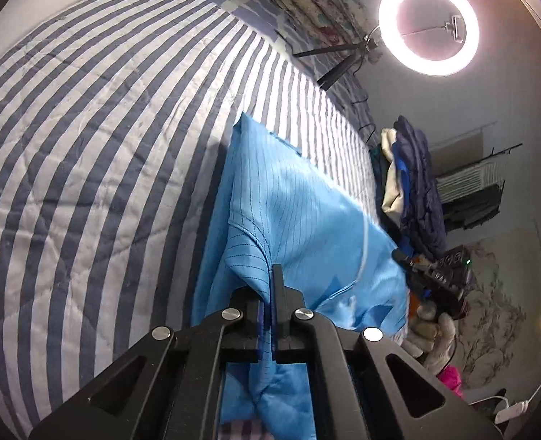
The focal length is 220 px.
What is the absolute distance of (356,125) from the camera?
626mm

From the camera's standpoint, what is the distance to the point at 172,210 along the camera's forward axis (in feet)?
0.45

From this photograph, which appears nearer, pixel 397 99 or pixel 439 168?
pixel 397 99

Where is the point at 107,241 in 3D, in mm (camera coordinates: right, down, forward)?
(-92, 12, 100)

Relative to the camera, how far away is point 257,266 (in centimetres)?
10.6

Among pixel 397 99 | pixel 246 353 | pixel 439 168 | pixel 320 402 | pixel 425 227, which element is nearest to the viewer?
pixel 320 402

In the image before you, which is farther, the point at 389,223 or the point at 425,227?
the point at 389,223

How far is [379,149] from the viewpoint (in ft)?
1.83

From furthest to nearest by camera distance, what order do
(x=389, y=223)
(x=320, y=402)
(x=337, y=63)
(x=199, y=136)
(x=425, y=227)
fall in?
(x=337, y=63) > (x=389, y=223) > (x=425, y=227) > (x=199, y=136) > (x=320, y=402)

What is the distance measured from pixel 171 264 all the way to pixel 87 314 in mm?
63

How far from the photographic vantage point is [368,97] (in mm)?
1483

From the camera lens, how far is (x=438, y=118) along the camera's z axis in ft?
4.83

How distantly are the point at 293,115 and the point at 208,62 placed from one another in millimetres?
152

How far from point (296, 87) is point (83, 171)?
0.36 meters

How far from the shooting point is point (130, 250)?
0.11 metres

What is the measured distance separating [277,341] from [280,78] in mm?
367

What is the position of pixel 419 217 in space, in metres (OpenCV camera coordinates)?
(0.309, -0.003, 0.386)

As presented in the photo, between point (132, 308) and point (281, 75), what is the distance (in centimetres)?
37.8

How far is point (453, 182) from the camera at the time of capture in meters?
1.64

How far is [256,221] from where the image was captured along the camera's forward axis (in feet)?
0.41

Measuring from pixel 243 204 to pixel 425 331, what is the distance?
0.36 meters

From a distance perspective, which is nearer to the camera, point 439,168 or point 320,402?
point 320,402

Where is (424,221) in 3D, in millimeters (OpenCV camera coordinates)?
(324, 6, 386)
